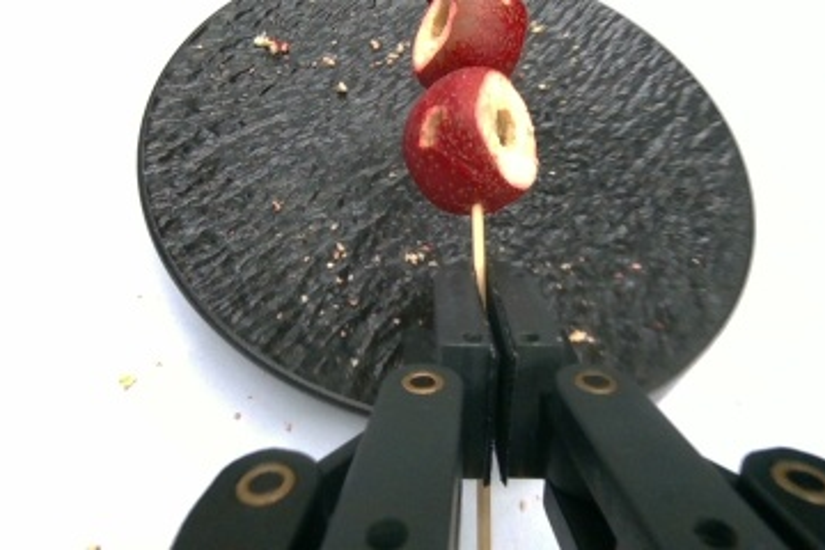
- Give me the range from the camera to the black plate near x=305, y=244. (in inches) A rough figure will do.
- roughly 6 inches
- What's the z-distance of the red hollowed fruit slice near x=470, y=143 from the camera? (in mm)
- roughly 84 millimeters
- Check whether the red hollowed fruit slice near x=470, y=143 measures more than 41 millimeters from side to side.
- nope
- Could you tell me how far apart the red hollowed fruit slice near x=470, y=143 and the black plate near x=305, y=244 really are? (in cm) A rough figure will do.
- roughly 8 centimeters
